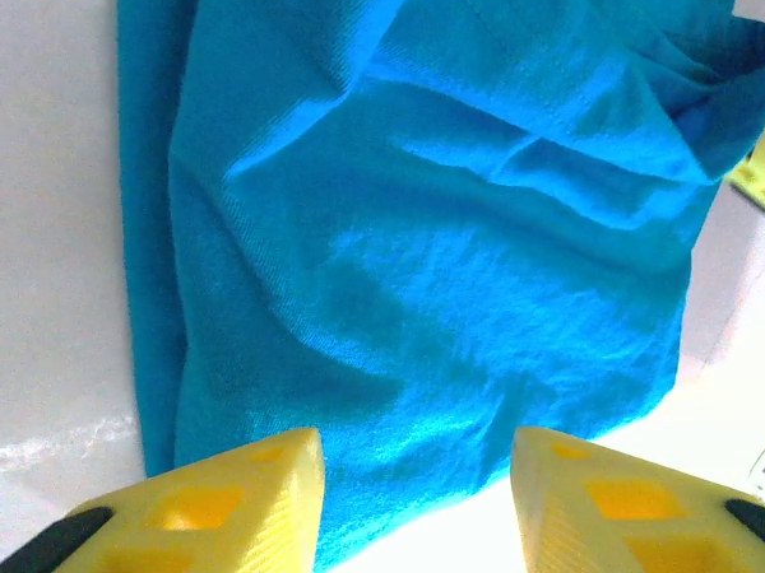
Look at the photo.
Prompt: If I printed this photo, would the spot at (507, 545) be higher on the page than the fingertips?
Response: no

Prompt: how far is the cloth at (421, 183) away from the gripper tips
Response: 0.073 metres

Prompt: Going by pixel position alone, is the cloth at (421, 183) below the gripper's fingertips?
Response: no

